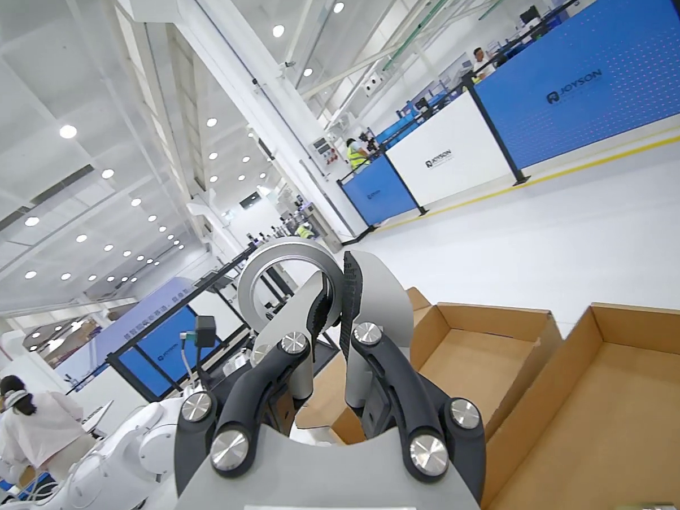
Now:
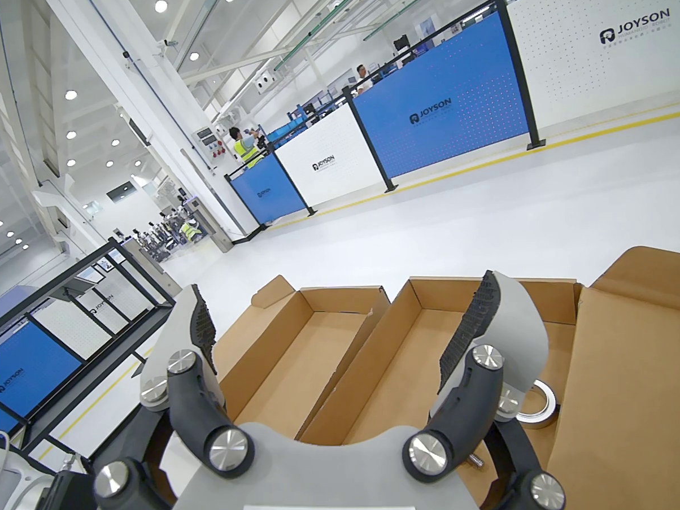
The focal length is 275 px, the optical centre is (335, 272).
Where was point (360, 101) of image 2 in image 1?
[482, 88]
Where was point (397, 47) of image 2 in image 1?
[524, 20]
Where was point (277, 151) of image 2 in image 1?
[387, 152]
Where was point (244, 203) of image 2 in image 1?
[354, 205]
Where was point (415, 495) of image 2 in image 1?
on the gripper
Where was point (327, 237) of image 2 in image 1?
[440, 238]
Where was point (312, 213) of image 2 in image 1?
[423, 212]
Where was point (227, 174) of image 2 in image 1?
[339, 179]
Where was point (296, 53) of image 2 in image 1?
[405, 48]
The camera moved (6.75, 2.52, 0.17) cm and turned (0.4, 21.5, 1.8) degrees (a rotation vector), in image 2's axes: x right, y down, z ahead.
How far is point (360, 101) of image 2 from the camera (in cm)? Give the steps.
Match in image 1: (482, 88)
Lens distortion: too large to triangulate
Depth ≈ 269.9 cm
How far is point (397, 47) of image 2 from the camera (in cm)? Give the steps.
Match in image 1: (524, 20)
Lens distortion: too large to triangulate
Depth ≈ 358.0 cm
